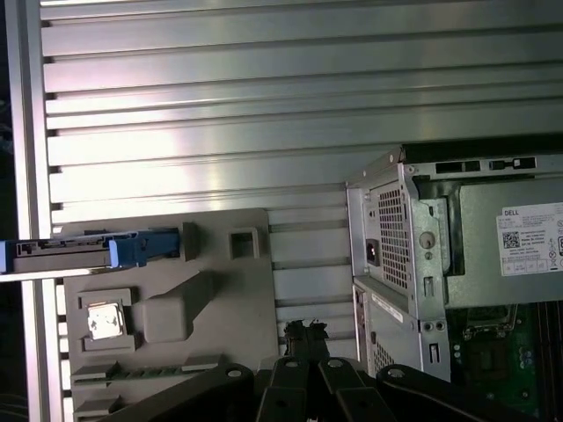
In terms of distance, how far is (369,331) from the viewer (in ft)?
1.016

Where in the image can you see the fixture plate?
(177, 265)

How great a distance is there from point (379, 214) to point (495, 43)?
0.820 ft

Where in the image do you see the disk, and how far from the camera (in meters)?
(62, 255), 0.214 meters

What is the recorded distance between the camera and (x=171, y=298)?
225 mm

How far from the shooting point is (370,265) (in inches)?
13.40

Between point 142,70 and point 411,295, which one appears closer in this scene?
point 411,295

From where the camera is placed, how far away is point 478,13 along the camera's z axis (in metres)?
0.377

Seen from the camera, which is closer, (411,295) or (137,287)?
(411,295)

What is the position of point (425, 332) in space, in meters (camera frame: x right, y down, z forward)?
(0.082, 0.067, 0.197)

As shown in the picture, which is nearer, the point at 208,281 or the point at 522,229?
the point at 522,229

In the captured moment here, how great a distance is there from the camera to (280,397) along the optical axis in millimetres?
89

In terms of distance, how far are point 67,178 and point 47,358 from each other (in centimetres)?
19.4

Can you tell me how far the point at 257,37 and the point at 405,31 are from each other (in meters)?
0.162

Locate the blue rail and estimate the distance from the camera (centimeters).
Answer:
(142, 249), 23.6 centimeters

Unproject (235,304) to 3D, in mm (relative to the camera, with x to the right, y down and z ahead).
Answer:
(-48, 93, 363)

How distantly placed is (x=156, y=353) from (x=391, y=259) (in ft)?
0.842

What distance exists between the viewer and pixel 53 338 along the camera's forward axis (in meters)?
0.364

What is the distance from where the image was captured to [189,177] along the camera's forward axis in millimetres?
370

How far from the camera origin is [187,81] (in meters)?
0.372

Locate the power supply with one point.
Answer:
(519, 238)
